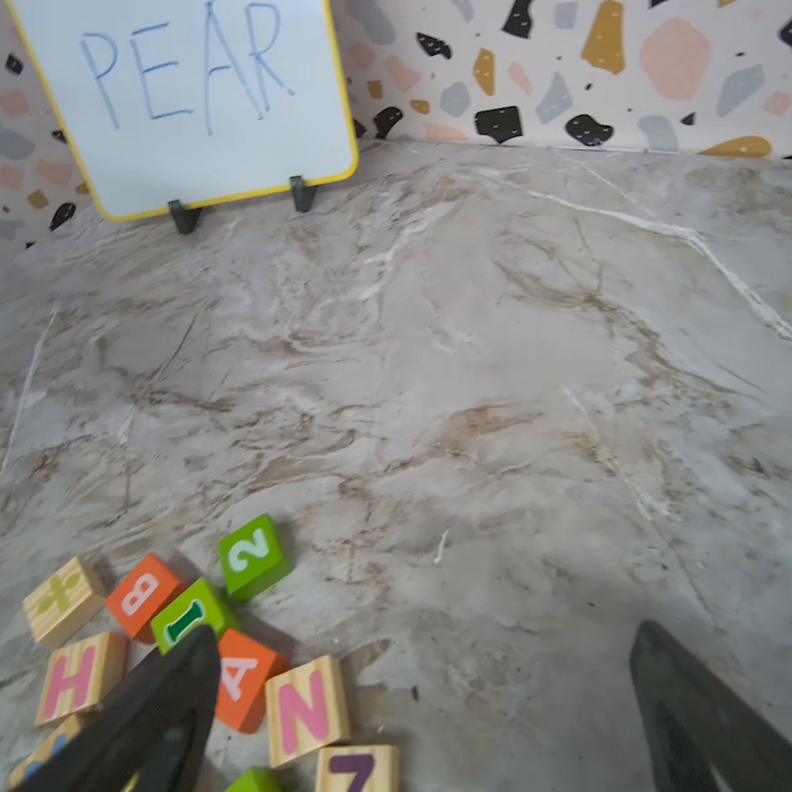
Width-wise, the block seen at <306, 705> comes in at 3 cm.
